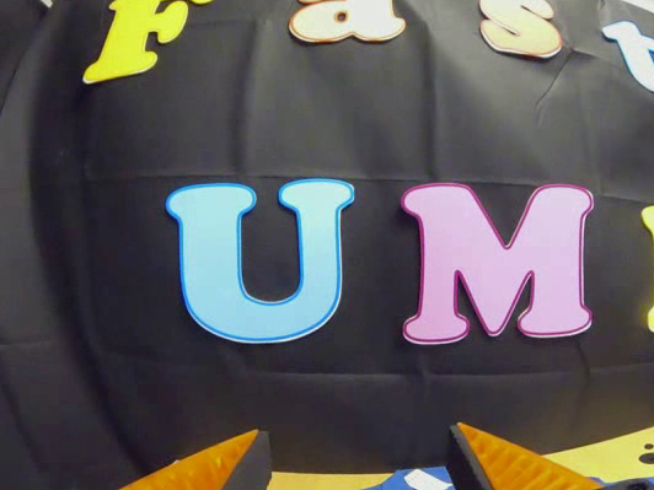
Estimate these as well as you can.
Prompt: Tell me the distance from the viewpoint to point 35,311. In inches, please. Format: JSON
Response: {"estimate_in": 24.8}

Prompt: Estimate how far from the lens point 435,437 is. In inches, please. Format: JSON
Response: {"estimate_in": 25.0}

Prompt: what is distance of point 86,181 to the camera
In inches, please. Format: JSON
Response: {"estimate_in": 26.0}

